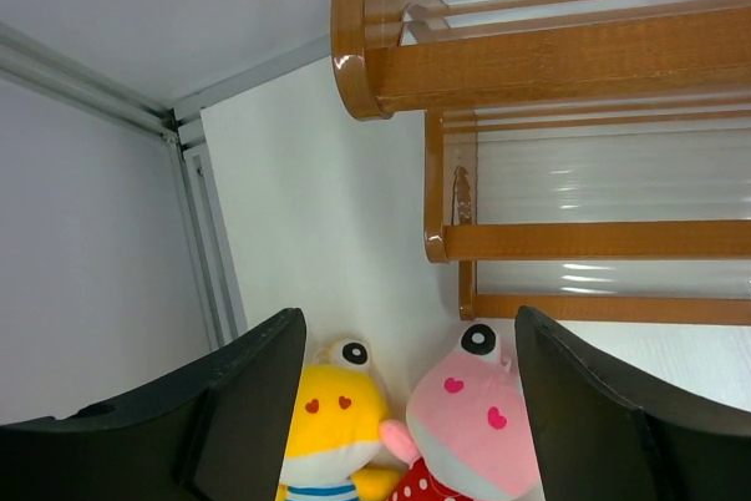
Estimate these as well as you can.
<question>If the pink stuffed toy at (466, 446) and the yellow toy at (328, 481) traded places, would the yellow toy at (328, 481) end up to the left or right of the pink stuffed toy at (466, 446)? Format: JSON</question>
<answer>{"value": "right"}</answer>
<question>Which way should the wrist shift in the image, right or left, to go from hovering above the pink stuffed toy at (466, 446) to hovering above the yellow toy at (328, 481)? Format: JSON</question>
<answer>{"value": "left"}</answer>
